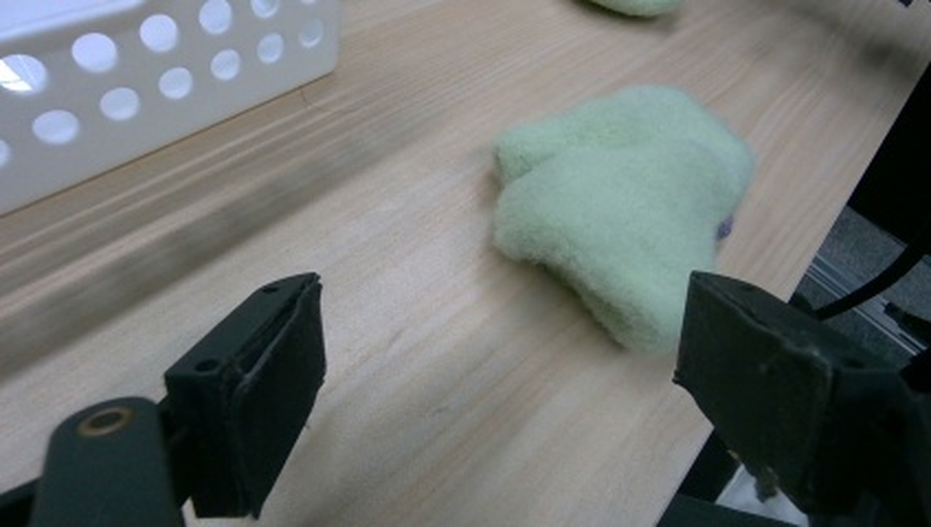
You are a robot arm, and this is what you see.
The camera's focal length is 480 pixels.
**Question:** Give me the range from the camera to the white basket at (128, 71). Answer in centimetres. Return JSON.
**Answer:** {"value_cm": 11.5}

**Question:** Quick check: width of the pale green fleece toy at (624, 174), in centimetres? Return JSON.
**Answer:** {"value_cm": 7.6}

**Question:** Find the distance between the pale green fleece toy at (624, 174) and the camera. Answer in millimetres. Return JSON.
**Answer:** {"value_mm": 142}

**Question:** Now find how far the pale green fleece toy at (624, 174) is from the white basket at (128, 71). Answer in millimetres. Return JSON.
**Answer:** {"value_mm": 134}

